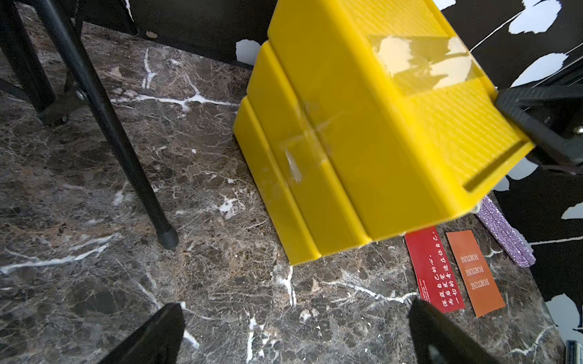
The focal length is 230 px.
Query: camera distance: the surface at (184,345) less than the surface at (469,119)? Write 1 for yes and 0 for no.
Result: 0
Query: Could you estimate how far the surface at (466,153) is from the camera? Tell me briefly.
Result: I'd estimate 153 mm.
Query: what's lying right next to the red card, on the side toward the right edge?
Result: an orange card
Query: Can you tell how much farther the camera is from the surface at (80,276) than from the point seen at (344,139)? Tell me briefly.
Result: Just about 42 mm.
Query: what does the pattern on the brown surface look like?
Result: It's a marble-like pattern with irregular white and grey veins.
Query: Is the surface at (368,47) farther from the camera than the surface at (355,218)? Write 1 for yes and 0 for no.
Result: 0
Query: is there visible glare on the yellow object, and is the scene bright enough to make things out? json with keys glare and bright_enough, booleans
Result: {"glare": true, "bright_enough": true}
